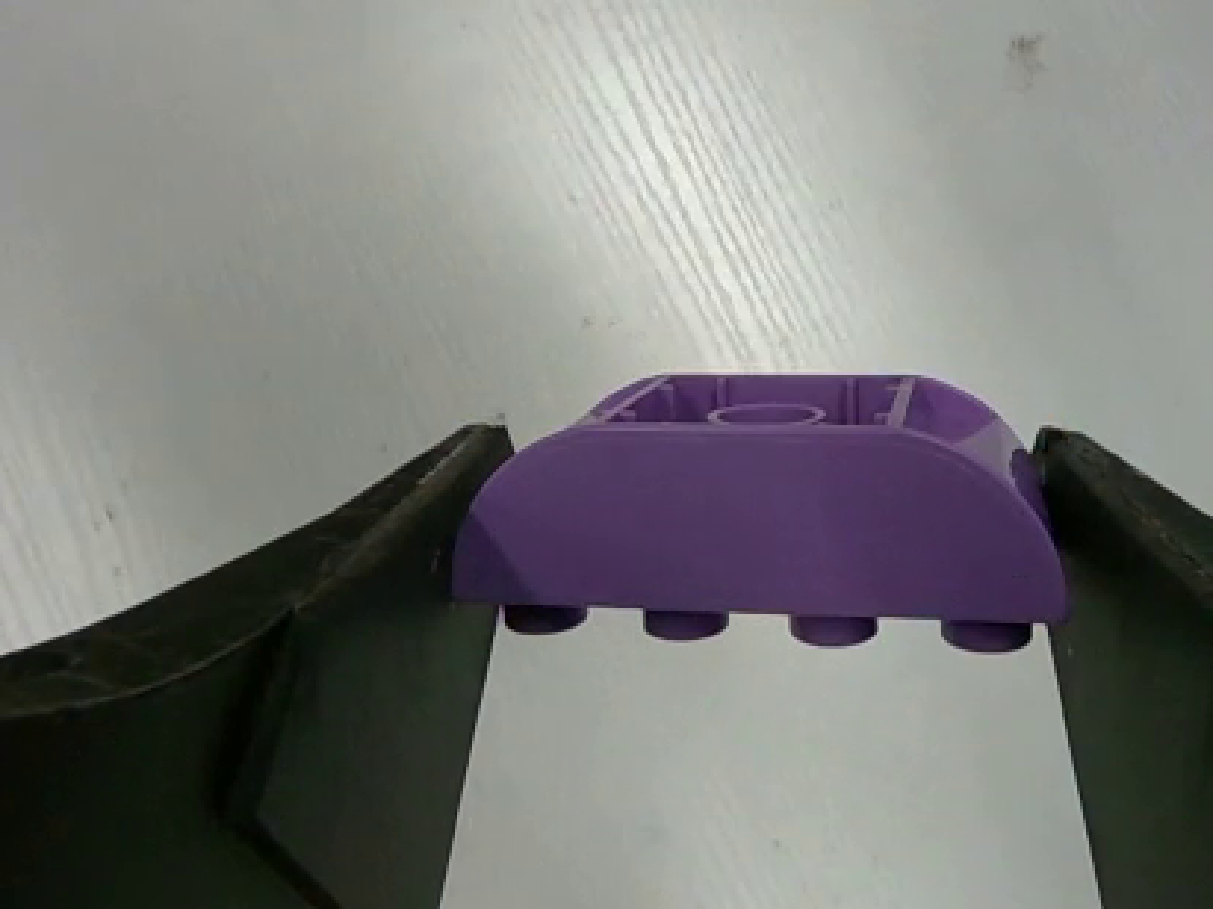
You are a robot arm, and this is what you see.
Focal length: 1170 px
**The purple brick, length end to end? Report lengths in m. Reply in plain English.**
Looks like 0.057 m.

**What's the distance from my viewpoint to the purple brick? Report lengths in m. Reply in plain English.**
Its depth is about 0.114 m.

